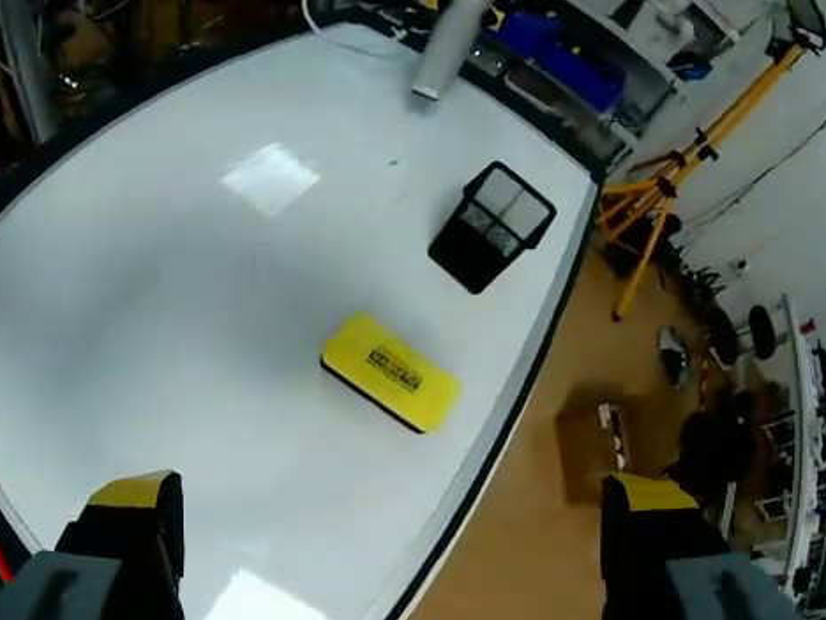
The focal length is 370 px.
1. What would you say the width of the yellow eraser is?
(A) 0.25 m
(B) 0.05 m
(C) 0.11 m
B
2. Estimate the actual length of the yellow eraser.
(A) 0.07 m
(B) 0.11 m
B
3. What distance is the yellow eraser from the camera at?
(A) 0.62 m
(B) 0.29 m
(C) 0.43 m
B
